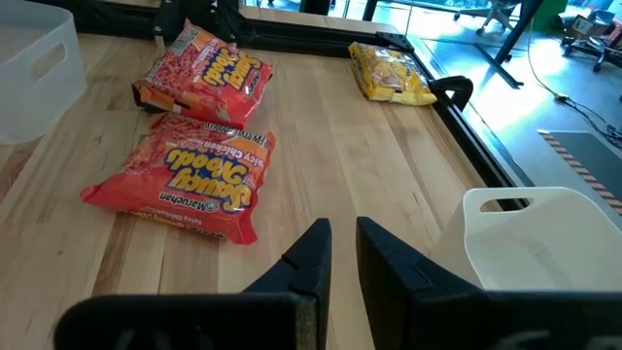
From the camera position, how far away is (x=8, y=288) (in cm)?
22.0

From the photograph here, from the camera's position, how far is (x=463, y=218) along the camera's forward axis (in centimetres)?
24.7

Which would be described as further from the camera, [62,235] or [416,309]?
[62,235]

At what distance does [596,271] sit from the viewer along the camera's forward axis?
0.899 ft

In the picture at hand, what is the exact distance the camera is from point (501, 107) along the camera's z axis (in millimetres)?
2359

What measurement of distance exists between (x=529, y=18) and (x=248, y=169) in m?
3.400

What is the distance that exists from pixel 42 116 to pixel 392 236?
14.86 inches

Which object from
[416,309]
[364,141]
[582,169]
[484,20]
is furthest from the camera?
[484,20]

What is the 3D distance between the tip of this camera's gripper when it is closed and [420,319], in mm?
54

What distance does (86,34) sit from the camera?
1.502 feet

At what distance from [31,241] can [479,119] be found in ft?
7.819

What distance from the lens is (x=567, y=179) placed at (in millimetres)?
1869

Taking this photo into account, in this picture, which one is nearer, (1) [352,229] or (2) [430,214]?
(1) [352,229]

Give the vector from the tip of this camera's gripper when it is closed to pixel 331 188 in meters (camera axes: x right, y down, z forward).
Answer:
(0.005, -0.005, 0.234)

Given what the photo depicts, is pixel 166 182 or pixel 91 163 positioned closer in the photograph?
pixel 166 182

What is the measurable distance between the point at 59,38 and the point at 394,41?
50.3cm

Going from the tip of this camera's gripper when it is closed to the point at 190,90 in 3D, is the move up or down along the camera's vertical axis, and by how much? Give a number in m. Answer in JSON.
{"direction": "up", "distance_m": 0.104}

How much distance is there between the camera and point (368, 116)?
450mm

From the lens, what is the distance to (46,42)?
0.292 meters

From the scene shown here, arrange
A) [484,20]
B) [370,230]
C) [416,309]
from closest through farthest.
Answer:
1. [416,309]
2. [370,230]
3. [484,20]

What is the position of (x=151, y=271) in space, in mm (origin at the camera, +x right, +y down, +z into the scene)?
(-131, 75, 247)

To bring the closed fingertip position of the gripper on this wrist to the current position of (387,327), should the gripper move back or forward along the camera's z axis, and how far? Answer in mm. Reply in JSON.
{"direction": "back", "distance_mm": 36}

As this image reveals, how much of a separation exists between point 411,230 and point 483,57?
10.663ft

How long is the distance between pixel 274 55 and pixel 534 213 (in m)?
0.424

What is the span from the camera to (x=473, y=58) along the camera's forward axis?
291.0 cm

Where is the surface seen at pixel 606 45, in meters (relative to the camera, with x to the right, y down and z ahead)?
(3.135, -1.415, 3.389)

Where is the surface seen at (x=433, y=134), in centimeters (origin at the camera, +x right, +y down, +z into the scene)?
(16.6, -5.9, 44.9)
